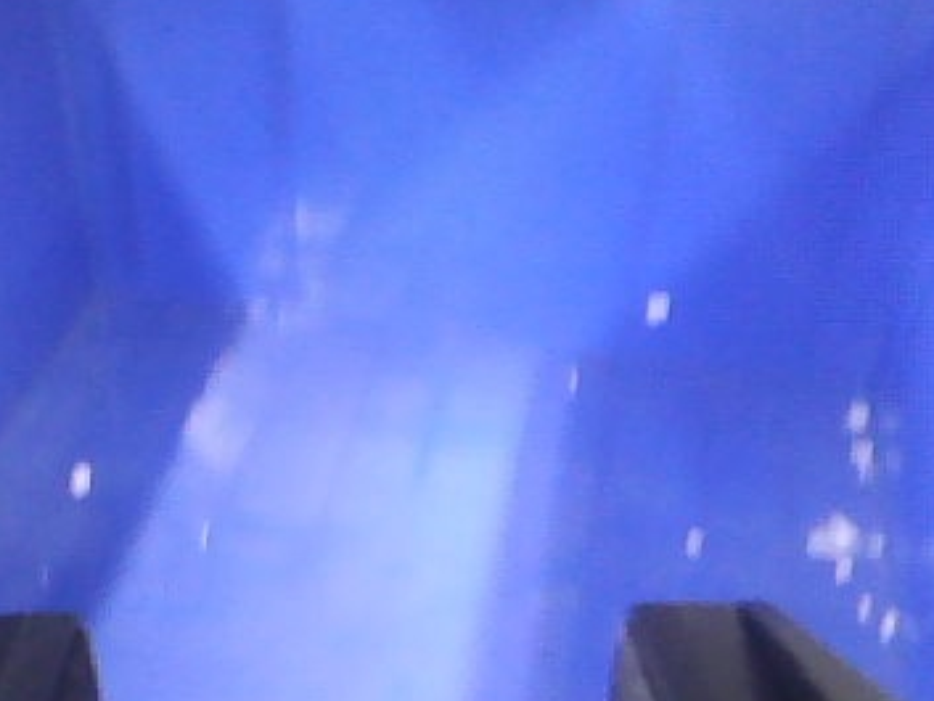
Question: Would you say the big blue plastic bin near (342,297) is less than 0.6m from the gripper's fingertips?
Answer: Yes

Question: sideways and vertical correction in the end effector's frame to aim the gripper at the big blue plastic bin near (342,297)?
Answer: Right 0.009m, down 0.098m

